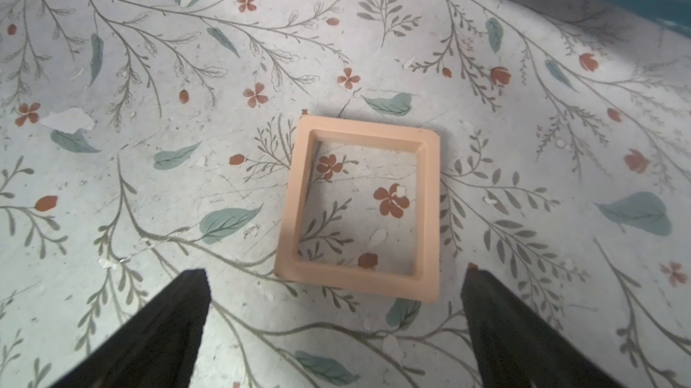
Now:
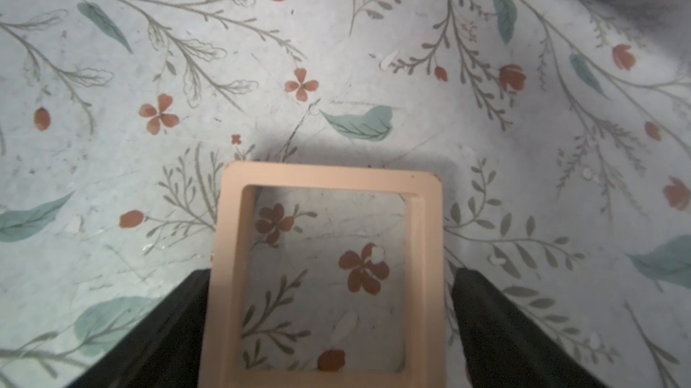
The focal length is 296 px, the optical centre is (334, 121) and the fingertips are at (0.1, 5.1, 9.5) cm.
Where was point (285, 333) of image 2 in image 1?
[336, 239]
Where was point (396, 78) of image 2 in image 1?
[414, 74]
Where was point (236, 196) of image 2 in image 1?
[310, 136]
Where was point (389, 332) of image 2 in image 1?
[409, 244]
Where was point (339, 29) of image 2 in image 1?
[374, 43]
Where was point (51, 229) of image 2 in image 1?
[187, 163]
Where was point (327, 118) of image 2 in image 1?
[365, 100]
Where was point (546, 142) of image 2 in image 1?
[527, 120]
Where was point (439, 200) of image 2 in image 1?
[443, 146]
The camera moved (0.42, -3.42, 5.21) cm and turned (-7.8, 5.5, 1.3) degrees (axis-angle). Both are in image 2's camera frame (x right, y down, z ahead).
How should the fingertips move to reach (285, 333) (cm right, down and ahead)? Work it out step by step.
Match in image 1: (336, 239)
Lens distortion: small
Without the rotation = (336, 239) rotated by (7.8, -5.5, -1.3) degrees = (310, 195)
Parallax in y = 195 - 333 = -138 px
Pixels from centre = 195 - 121 = 74 px
Depth = (focal length * move down - pixels from centre * move ahead) / parallax = (296 * (-3.42) - 74 * 5.21) / (-138) = (-1012.32 - 385.54) / (-138) = -1397.86 / (-138) = 10.1 cm
Right of the camera: about -1.7 cm
Down from the camera: about 6.8 cm
From the fingertips = (right, down, depth) - fingertips = (-1.7, 6.8, 10.1) - (0.1, 5.1, 9.5) = (-1.8, 1.7, 0.6) cm
Is that point where the fingertips would close? no
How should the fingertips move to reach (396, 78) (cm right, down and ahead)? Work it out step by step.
Match in image 1: (414, 74)
Lens distortion: small
Without the rotation = (414, 74) rotated by (7.8, -5.5, -1.3) degrees = (385, 31)
Parallax in y = 31 - 78 = -47 px
Pixels from centre = 31 - 121 = -90 px
Depth = (focal length * move down - pixels from centre * move ahead) / parallax = (296 * (-3.42) - (-90) * 5.21) / (-47) = (-1012.32 - (-468.9)) / (-47) = -543.42 / (-47) = 11.6 cm
Right of the camera = (x - centre x) * depth / focal length = (396 - 334) * 11.6 / 296 = 2.4 cm
Down from the camera = (y - centre y) * depth / focal length = (78 - 121) * 11.6 / 296 = -1.7 cm
From the fingertips = (right, down, depth) - fingertips = (2.4, -1.7, 11.6) - (0.1, 5.1, 9.5) = (2.3, -6.8, 2.1) cm
Is that point where the fingertips would close? no
